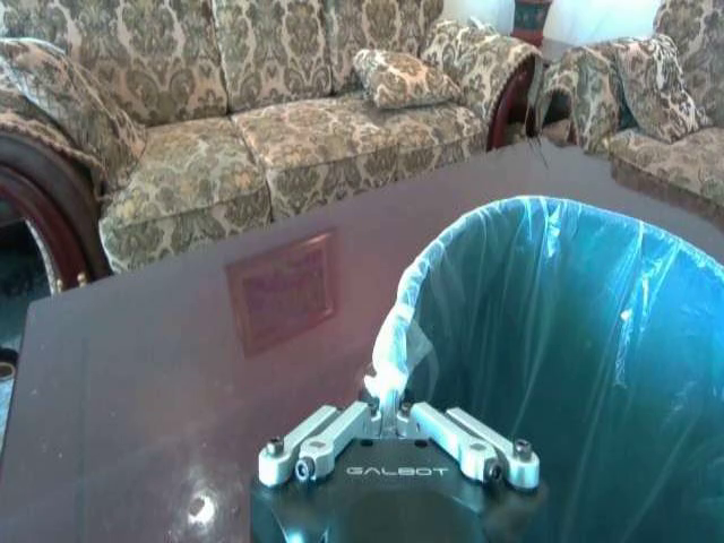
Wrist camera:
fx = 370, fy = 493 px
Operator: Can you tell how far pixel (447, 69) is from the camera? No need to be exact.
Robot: Pixel (447, 69) sits about 196 cm away.
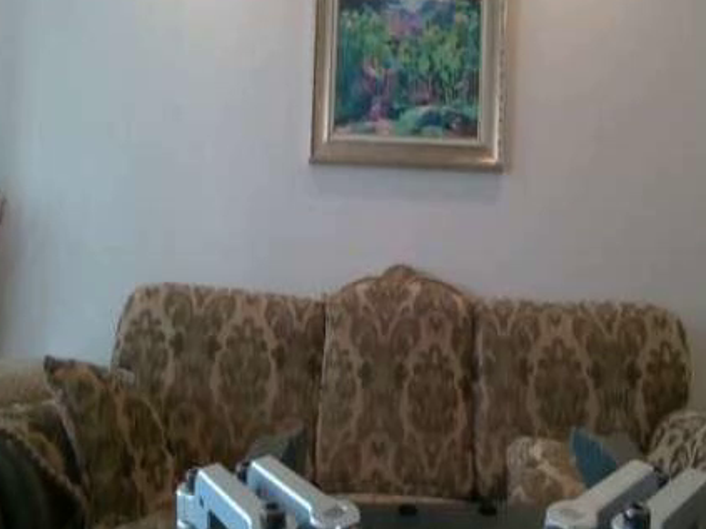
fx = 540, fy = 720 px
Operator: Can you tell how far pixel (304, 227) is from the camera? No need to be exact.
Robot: Pixel (304, 227) sits about 229 cm away.
